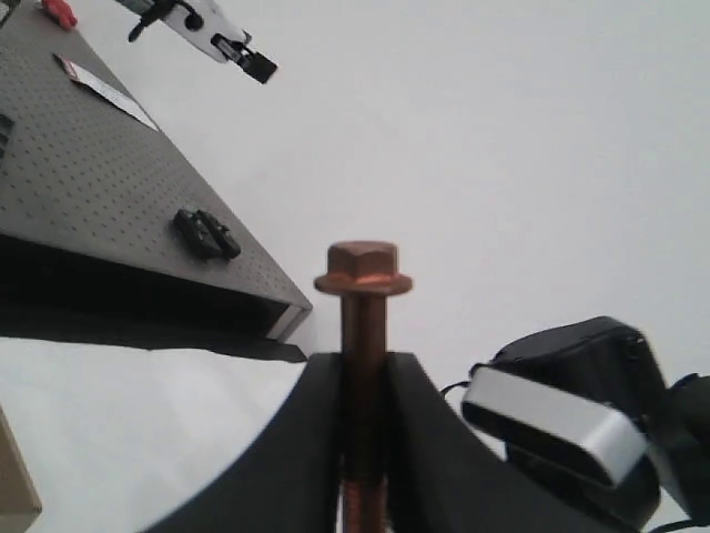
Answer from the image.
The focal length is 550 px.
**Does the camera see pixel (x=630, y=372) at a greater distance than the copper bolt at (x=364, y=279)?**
yes

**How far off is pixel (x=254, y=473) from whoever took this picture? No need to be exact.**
0.07 metres

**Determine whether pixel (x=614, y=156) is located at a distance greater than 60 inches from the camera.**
no

